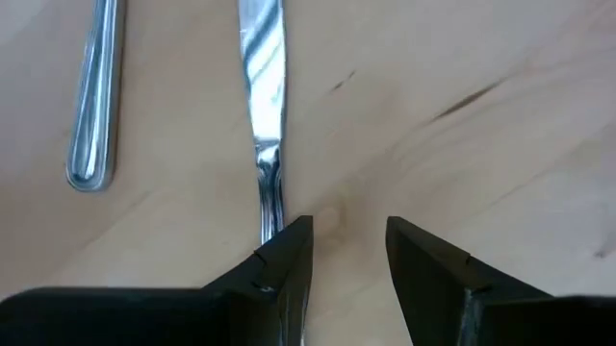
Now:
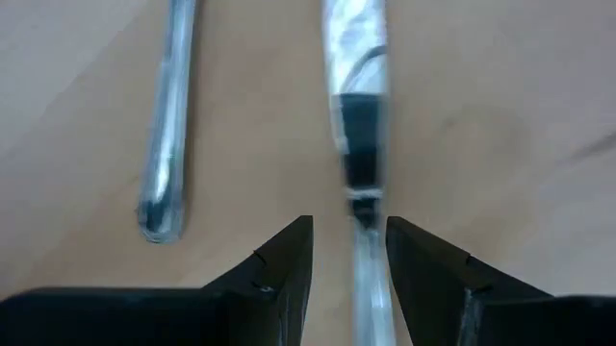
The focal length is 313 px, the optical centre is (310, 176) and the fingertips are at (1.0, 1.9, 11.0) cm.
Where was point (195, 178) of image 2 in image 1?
[122, 137]
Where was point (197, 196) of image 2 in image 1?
[124, 154]
